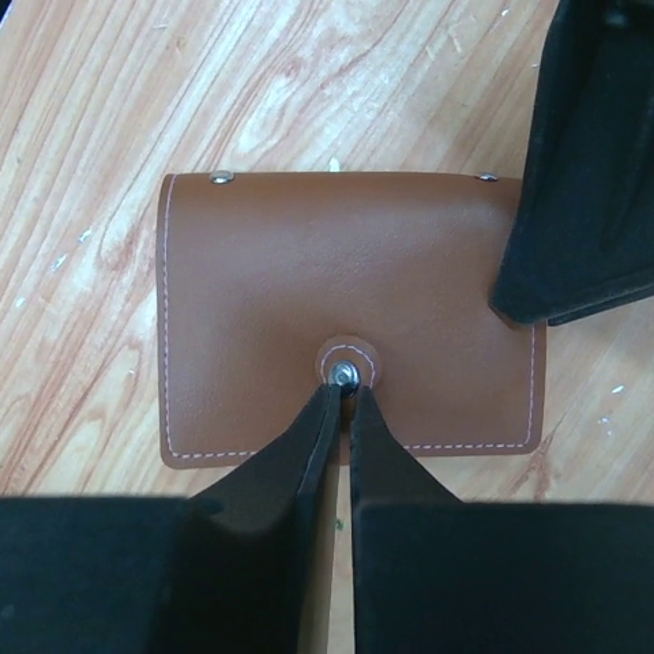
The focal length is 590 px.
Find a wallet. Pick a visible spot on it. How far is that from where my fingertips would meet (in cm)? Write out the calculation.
Where the fingertips would meet: pixel (344, 401), depth ≈ 14.9 cm
Wallet: pixel (327, 269), depth ≈ 15.5 cm
Forward = object depth − fingertip depth = 15.5 − 14.9 = 0.6 cm
Right of the fingertips ≈ -0.5 cm
Down from the fingertips ≈ -3.4 cm
Total distance = √(forward² + right² + down²) = √(0.6² + (-0.5)² + (-3.4)²) = 3.5 cm
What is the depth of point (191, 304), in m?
0.155
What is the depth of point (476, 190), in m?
0.157
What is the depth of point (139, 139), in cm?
16.7
